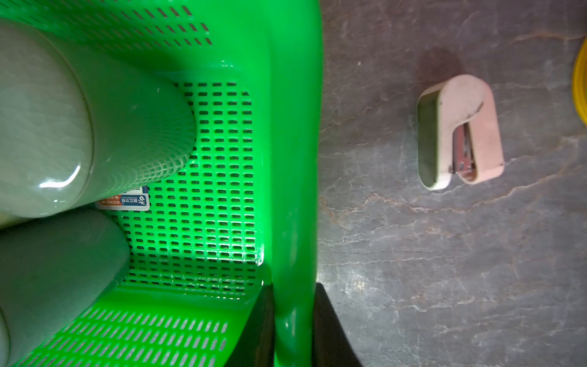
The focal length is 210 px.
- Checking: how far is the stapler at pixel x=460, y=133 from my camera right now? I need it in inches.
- 5.0 in
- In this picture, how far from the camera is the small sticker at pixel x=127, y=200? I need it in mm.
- 184 mm
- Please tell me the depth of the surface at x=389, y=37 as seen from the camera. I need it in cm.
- 14.5 cm
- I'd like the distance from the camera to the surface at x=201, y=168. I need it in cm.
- 17.4 cm
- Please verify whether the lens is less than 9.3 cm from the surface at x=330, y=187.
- No
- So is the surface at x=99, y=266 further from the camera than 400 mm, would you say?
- No
